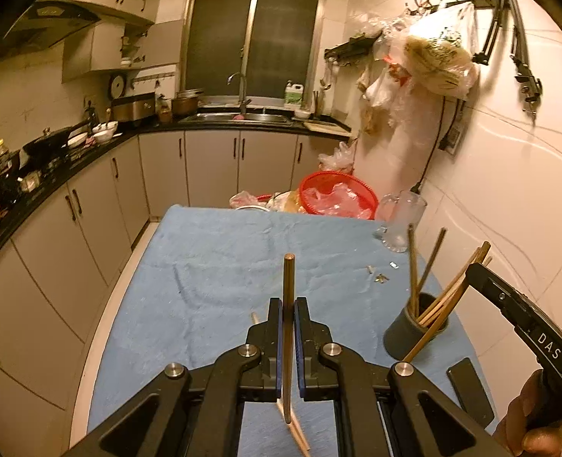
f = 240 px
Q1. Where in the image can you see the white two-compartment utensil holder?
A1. Not in this picture

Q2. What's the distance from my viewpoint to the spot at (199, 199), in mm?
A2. 1628

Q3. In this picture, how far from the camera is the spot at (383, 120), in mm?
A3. 967

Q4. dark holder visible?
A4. Yes

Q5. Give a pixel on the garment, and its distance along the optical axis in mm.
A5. Can't see any garment

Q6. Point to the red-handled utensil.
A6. Not in this picture

